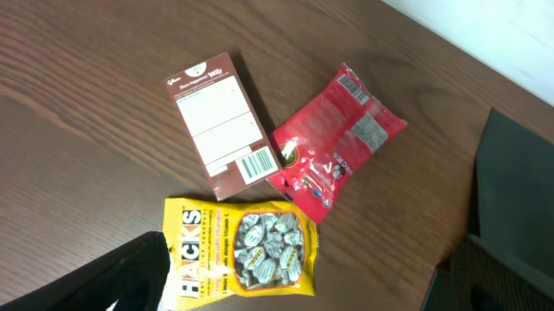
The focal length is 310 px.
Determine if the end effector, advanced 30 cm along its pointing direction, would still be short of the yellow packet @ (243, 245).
No.
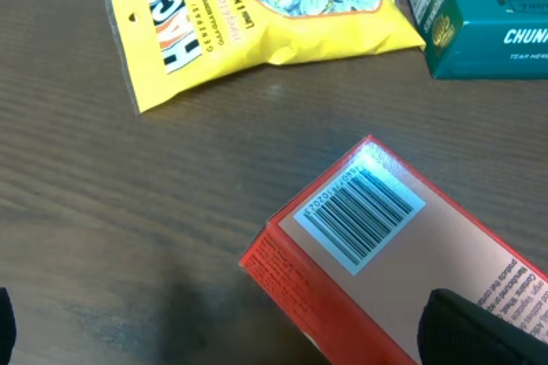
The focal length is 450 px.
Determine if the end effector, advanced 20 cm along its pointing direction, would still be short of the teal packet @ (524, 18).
No.
